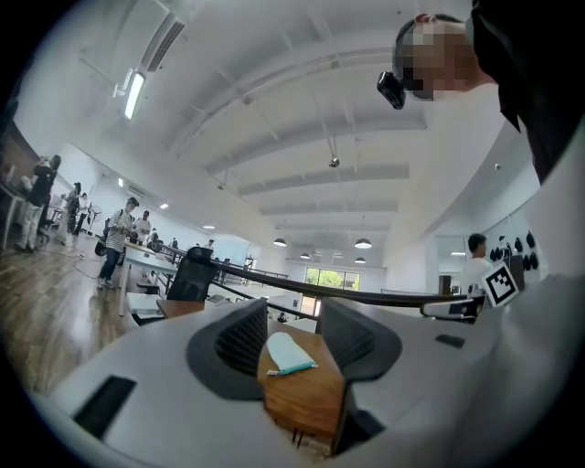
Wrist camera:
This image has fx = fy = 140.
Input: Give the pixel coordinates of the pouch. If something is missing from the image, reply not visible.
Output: x=288, y=355
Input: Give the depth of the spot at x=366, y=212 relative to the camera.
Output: 4.24 m.
